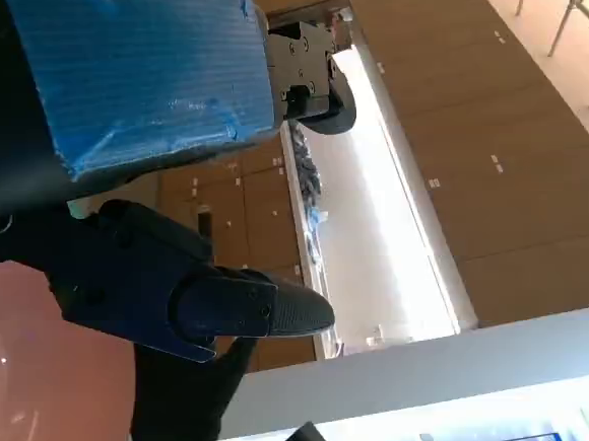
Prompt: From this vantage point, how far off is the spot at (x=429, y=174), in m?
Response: 2.061 m

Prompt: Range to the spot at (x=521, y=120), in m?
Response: 2.104 m

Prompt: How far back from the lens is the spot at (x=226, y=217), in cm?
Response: 221.8 cm

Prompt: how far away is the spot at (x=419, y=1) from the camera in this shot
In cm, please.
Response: 284.2 cm

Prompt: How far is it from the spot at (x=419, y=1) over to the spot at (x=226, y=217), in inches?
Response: 82.3 in

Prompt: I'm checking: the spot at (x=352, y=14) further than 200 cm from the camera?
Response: Yep

